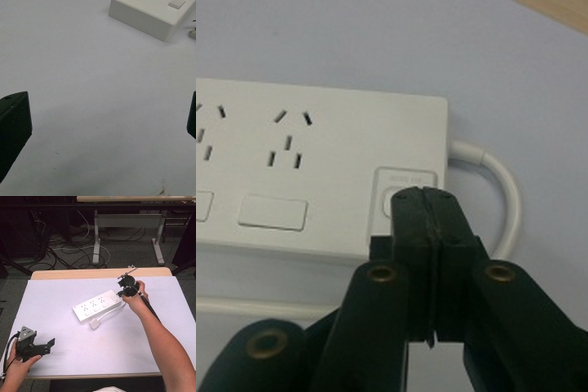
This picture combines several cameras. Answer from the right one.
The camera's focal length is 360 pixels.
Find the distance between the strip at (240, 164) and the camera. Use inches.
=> 6.6 inches.
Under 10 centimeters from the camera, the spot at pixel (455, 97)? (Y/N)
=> N
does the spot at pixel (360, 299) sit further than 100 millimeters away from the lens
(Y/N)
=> N
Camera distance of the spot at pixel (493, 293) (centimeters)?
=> Its depth is about 6.7 centimeters.
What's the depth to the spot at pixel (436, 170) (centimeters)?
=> Around 16.7 centimeters.
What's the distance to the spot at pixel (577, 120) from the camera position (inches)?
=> It's about 8.0 inches away.
